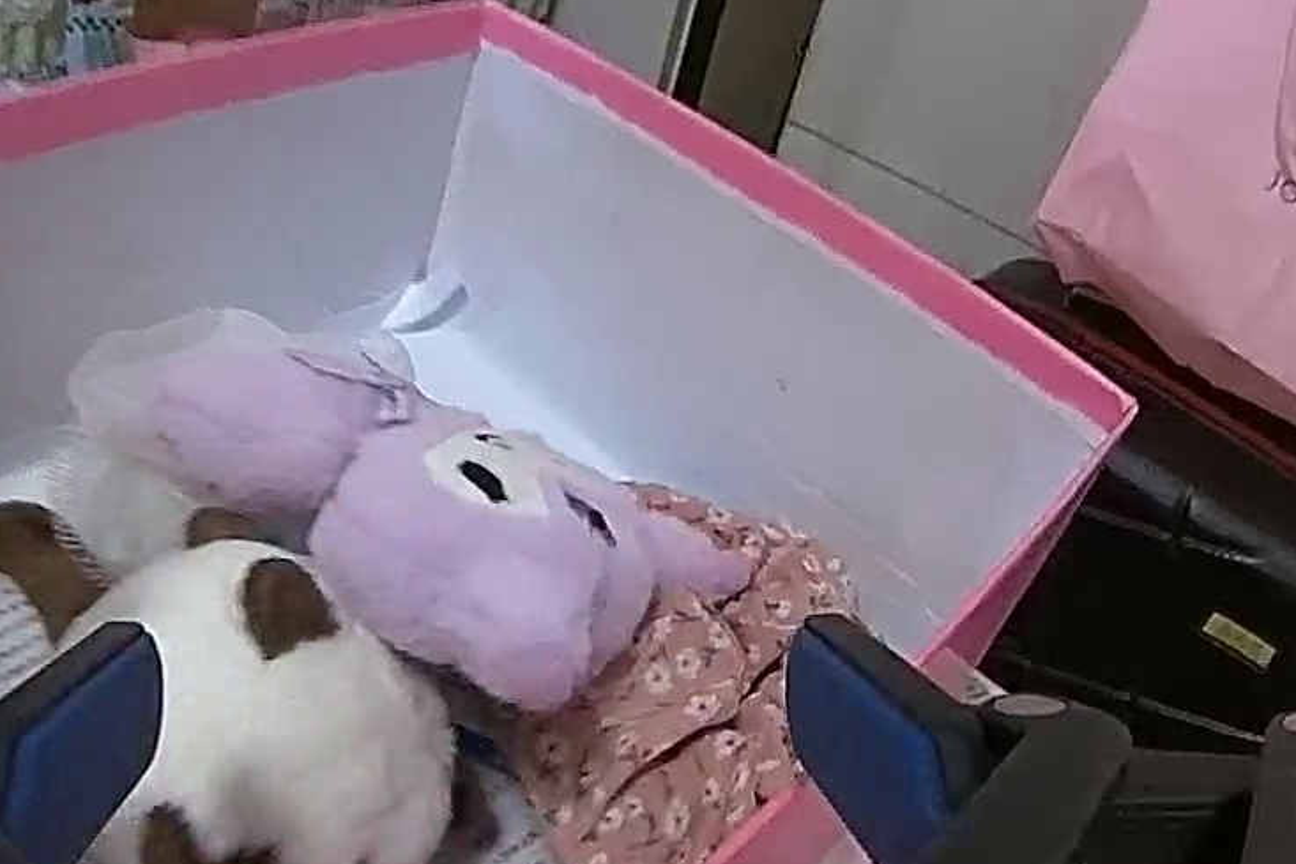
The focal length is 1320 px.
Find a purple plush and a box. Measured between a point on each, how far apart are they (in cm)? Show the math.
Purple plush: at (495, 559), depth ~ 21.9 cm
Box: at (593, 271), depth ~ 35.7 cm
Gap across the image ~ 6.3 cm
Depth gap = 35.7 - 21.9 = 13.8 cm
Distance = sqrt(gap across the image**2 + depth gap**2) = sqrt(6.3**2 + 13.8**2) = 15.2 cm
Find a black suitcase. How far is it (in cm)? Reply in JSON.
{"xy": [1212, 591], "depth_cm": 66.6}
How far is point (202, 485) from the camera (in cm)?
25.2
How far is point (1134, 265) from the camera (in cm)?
71.6
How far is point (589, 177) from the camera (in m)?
0.348
